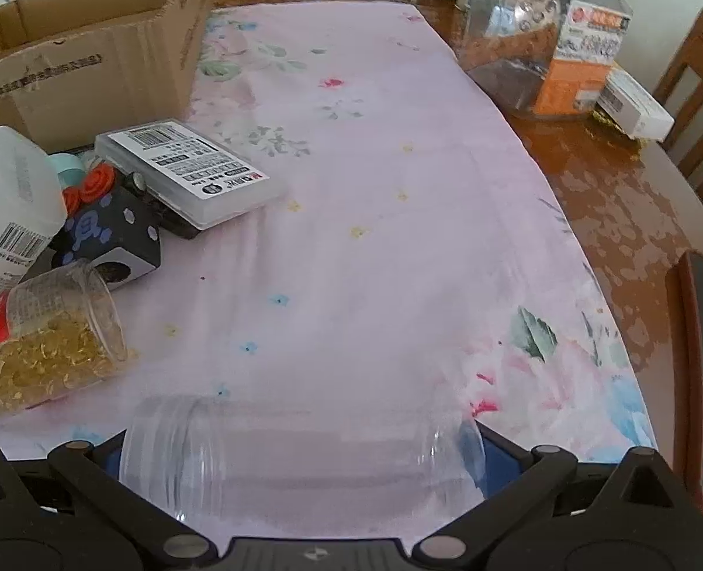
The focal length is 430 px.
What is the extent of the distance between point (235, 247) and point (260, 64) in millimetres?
180

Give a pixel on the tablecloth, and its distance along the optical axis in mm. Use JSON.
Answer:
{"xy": [360, 211], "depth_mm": 209}

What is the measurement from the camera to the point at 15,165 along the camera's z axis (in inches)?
5.11

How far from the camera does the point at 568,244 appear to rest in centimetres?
21.2

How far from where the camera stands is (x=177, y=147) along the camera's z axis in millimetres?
197

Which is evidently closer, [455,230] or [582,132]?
[455,230]

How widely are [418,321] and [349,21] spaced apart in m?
0.316

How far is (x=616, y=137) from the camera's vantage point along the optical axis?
0.296 metres

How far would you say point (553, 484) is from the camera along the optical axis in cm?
7.2

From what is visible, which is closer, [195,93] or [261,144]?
[261,144]

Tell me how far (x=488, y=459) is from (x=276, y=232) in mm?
135

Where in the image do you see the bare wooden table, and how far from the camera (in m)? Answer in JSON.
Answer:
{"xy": [623, 200], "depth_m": 0.247}

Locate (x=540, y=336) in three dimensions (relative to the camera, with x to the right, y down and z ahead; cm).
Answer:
(8.3, 2.1, 17.8)

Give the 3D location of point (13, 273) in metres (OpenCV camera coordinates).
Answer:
(-0.136, -0.008, 0.137)

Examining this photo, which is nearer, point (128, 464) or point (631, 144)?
point (128, 464)

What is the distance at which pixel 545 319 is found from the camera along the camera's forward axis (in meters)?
0.183

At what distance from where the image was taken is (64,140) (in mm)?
211

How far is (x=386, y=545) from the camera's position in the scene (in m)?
0.054

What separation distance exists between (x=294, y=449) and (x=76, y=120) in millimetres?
221
